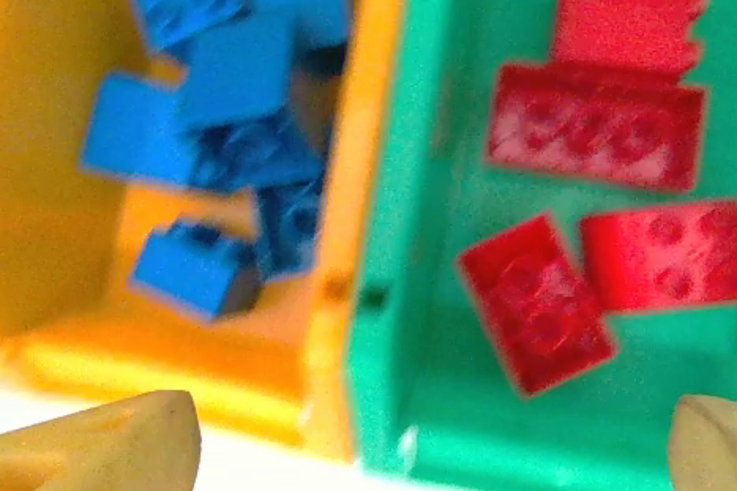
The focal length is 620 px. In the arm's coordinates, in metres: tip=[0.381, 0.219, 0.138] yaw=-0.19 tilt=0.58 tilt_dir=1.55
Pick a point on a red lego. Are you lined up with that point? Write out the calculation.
Red lego: pixel (540, 311)
Where the gripper would land: (470, 338)
Gap right in the image ~ 0.021 m
Gap up in the image ~ 0.010 m
Image right, in the arm's axes = (cos(yaw), sin(yaw)) = (cos(-0.19), sin(-0.19)) = (0.982, -0.189)
Image up, in the arm's axes = (-sin(yaw), cos(yaw)) = (0.189, 0.982)
Move = gap right * image right + gap up * image up = 0.021 * (0.982, -0.189) + 0.010 * (0.189, 0.982) = (0.023, 0.006) m
Target = tip + move = (0.381, 0.219) + (0.023, 0.006) = (0.404, 0.225) m
Length of the move = sqrt(0.023**2 + 0.006**2) = 0.024 m
Lined up (within 0.02 m)? 0.024 >= 0.02, so no
